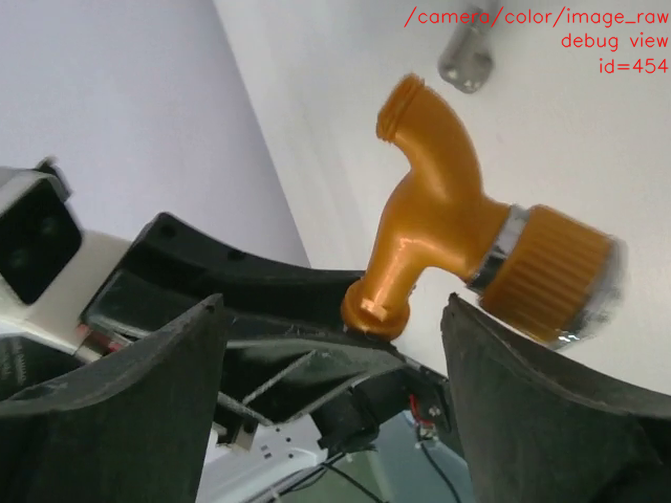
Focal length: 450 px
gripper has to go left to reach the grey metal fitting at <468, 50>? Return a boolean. false
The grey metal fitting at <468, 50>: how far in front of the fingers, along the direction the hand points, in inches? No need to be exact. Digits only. 8
